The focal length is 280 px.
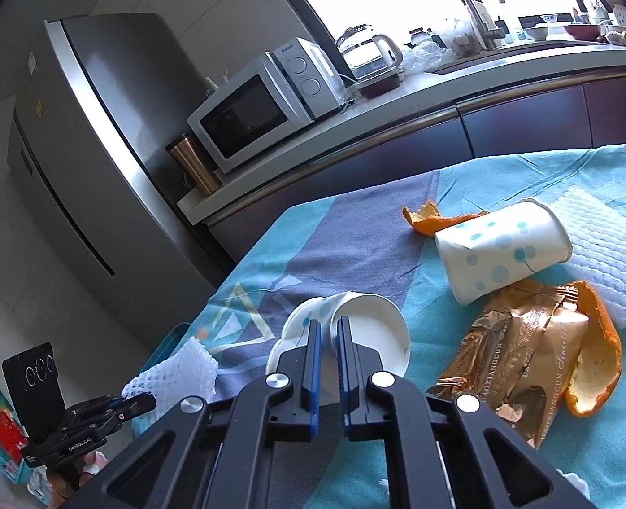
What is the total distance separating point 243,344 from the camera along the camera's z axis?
0.887 ft

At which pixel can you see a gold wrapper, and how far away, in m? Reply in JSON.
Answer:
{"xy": [522, 353], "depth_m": 0.096}

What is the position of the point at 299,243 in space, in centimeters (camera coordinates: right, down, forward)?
(-1.8, -1.5, 37.7)

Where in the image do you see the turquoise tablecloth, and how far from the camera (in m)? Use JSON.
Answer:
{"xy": [369, 246], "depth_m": 0.287}

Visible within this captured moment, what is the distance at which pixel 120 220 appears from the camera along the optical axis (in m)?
0.708

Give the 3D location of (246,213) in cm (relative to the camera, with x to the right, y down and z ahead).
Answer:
(-17.7, -10.9, 71.3)

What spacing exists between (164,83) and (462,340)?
45.62 inches

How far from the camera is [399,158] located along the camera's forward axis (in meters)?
0.532

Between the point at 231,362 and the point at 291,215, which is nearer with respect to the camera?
the point at 231,362

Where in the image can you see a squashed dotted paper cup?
(360, 331)

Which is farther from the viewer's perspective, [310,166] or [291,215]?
[310,166]

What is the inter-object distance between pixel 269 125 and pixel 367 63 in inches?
16.42

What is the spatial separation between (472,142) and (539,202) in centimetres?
43.2

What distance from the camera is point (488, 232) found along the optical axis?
0.451 ft

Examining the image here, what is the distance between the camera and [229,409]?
71 millimetres

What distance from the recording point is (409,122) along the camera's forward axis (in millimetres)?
485

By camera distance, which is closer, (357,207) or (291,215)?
(357,207)

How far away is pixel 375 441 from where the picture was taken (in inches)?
5.19

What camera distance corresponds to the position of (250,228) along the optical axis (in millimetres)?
741

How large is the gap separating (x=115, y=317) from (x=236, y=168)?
1.083 m
